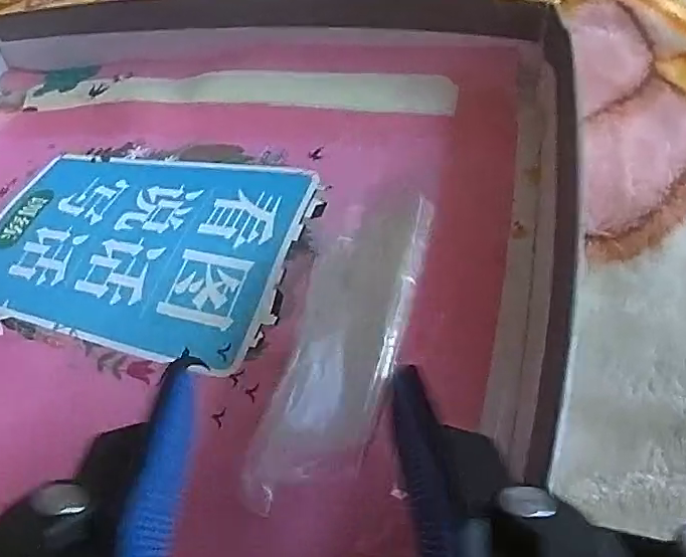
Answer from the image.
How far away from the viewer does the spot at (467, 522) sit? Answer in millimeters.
76mm

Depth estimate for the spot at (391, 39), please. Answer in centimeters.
24.5cm

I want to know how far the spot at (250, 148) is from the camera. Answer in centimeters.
23.2cm

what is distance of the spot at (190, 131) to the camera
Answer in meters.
0.246m

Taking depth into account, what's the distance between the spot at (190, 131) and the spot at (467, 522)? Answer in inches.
8.3in

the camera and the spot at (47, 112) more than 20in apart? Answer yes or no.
no

